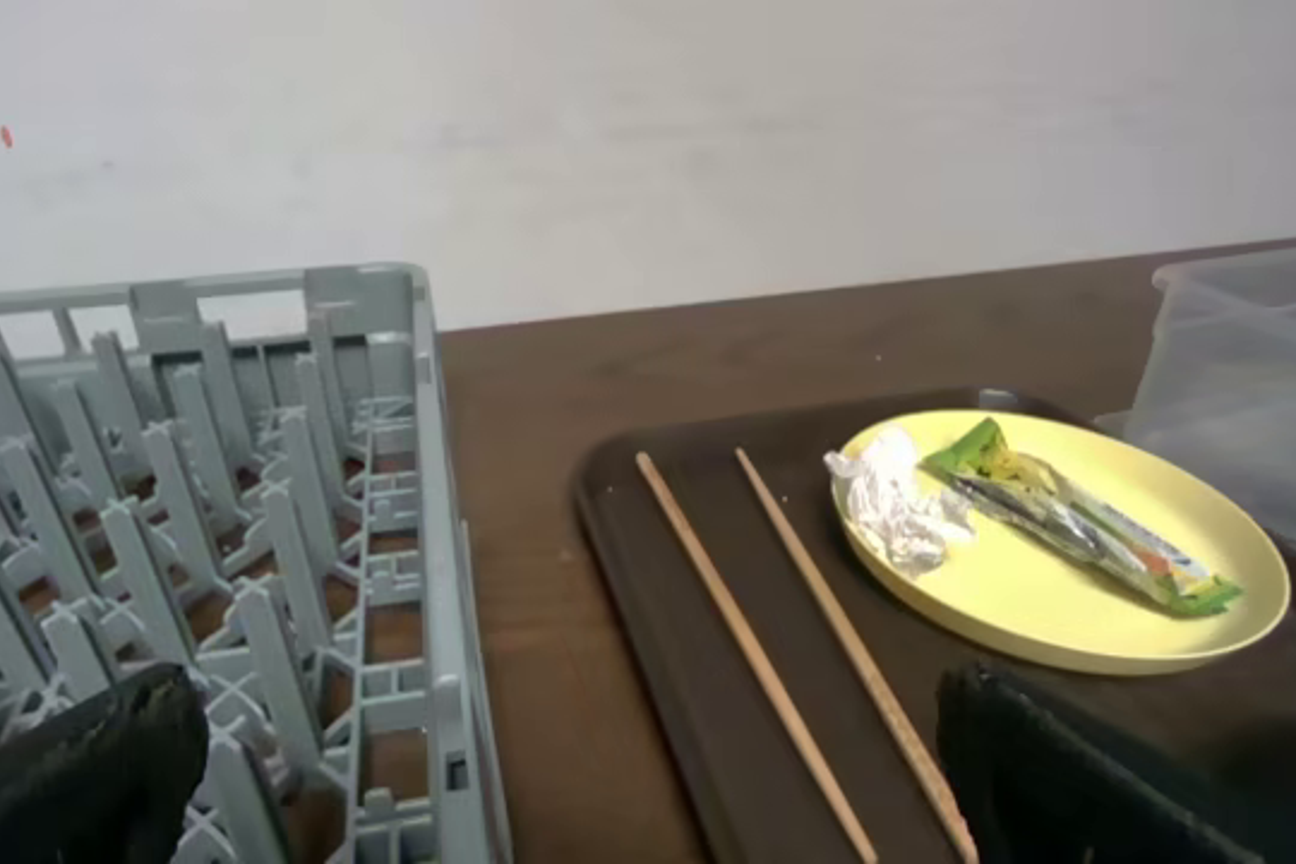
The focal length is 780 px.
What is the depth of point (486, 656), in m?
0.33
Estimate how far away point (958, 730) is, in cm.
9.3
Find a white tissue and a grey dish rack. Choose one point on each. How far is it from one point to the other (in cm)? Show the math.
White tissue: pixel (906, 519), depth ≈ 38.1 cm
Grey dish rack: pixel (229, 507), depth ≈ 39.3 cm
Offset in the image plane ≈ 33.7 cm
Depth offset = 39.3 - 38.1 = 1.2 cm
Distance = sqrt(offset in the image plane^2 + depth offset^2) = sqrt(33.7^2 + 1.2^2) = 33.7 cm
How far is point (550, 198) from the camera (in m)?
0.60
